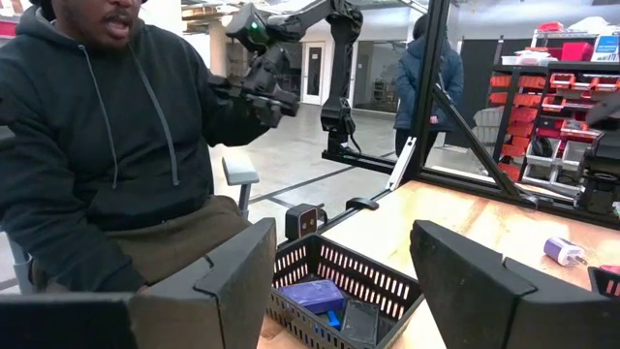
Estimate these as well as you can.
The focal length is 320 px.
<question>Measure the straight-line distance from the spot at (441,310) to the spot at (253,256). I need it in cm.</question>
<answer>Straight-line distance, the spot at (441,310) to the spot at (253,256): 5.1 cm.</answer>
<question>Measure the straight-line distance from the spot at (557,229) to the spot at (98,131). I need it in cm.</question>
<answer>Straight-line distance, the spot at (557,229) to the spot at (98,131): 76.7 cm.</answer>
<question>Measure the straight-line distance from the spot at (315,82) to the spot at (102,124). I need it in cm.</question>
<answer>Straight-line distance, the spot at (315,82) to the spot at (102,124): 393.3 cm.</answer>
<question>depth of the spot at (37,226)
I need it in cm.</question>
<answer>The estimated depth of the spot at (37,226) from the camera is 37.5 cm.</answer>
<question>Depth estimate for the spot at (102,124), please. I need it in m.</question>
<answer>The range from the camera to the spot at (102,124) is 0.431 m.</answer>
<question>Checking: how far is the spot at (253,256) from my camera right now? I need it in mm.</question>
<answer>The spot at (253,256) sits 78 mm from the camera.</answer>
